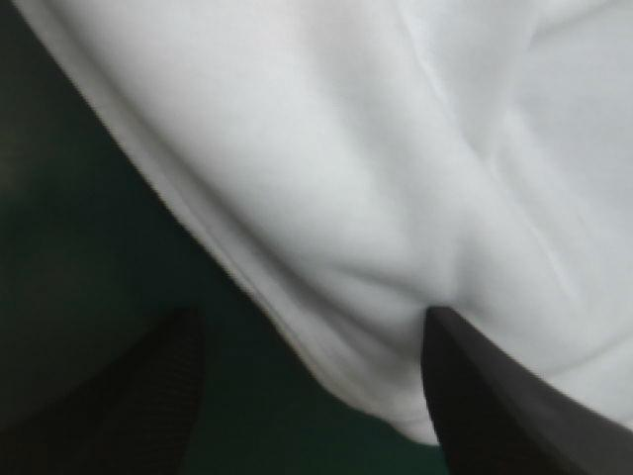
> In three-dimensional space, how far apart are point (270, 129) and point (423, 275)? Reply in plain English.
My estimate is 0.050 metres.
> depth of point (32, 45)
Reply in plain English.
Point (32, 45) sits about 0.094 metres away.
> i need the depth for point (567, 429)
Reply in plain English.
It's about 0.069 metres away.
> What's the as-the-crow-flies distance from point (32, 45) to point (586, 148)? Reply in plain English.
I'd say 0.128 metres.
